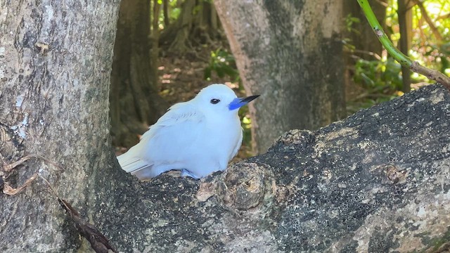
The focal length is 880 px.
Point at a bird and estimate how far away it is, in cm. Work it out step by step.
Pixel: (190, 137)
Edges: (126, 171), (258, 96)
Size in pixels = √((258 - 126)² + (171 - 96)²) = 152 px
Real size ≈ 25.0 cm
Distance = focal length · real size / size in pixels = 880 · 25.0 / 152 = 144.7 cm
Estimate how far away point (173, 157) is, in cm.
142.3
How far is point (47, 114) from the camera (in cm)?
111.4
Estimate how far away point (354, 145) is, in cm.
120.9
